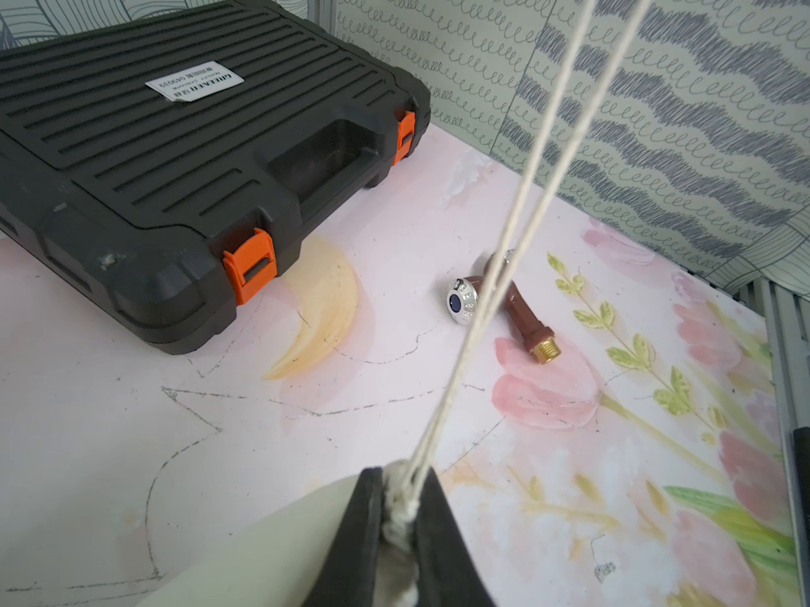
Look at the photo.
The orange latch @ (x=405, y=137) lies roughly 347 mm from the fingertips.
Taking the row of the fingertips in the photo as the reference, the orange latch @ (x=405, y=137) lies above it.
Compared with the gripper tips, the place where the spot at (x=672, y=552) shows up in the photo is lower.
